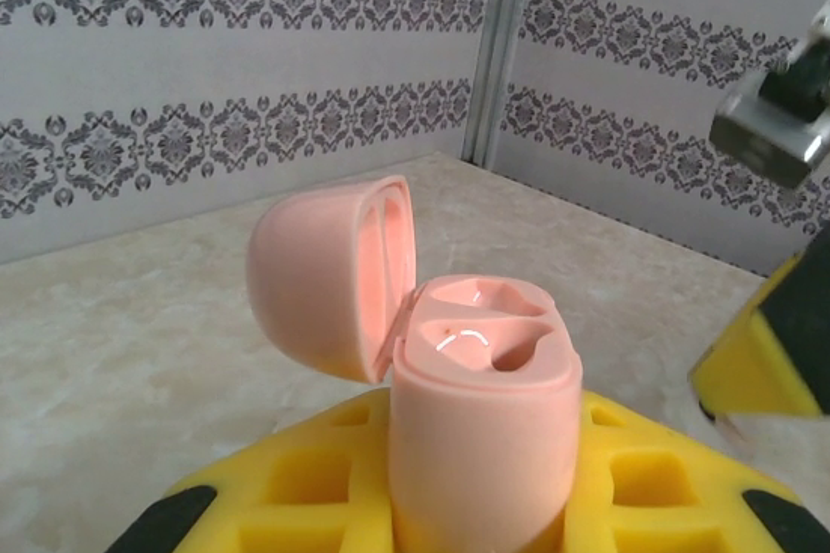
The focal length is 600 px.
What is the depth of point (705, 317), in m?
0.528
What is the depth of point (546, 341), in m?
0.073
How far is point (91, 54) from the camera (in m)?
0.425
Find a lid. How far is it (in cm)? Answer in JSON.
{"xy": [333, 249], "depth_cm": 6.8}
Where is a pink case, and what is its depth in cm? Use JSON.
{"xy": [487, 381], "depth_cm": 5.8}
